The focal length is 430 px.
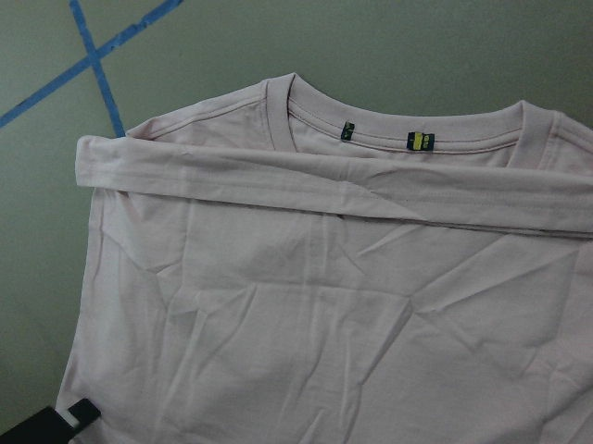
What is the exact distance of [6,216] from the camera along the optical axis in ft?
1.365

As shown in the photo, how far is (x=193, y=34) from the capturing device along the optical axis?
0.339 metres

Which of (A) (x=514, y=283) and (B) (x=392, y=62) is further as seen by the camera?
(B) (x=392, y=62)

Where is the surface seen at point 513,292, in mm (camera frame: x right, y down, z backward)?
(136, 46, -270)

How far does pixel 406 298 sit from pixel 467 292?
39mm

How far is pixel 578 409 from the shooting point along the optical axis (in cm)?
26.0

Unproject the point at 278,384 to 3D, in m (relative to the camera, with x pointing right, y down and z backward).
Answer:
(-0.015, 0.125, -0.326)

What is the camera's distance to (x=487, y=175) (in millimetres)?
273

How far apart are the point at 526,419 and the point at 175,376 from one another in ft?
0.856

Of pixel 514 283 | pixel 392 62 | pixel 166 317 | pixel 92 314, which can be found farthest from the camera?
pixel 92 314

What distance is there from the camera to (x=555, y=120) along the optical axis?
0.259 m

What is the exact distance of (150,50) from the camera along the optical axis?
1.162ft

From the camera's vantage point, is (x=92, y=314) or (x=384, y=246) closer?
(x=384, y=246)

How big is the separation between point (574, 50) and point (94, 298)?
1.337ft

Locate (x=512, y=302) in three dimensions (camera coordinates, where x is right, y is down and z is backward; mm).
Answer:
(136, 51, -270)

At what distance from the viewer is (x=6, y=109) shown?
0.411 metres

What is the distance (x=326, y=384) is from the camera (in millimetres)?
313

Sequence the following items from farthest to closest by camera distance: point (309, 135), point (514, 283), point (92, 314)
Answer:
1. point (92, 314)
2. point (309, 135)
3. point (514, 283)

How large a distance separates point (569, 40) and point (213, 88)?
0.242 m

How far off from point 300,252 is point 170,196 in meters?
0.122

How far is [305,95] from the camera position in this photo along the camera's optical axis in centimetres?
31.2

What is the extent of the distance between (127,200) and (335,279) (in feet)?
0.633

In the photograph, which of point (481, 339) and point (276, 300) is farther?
point (276, 300)
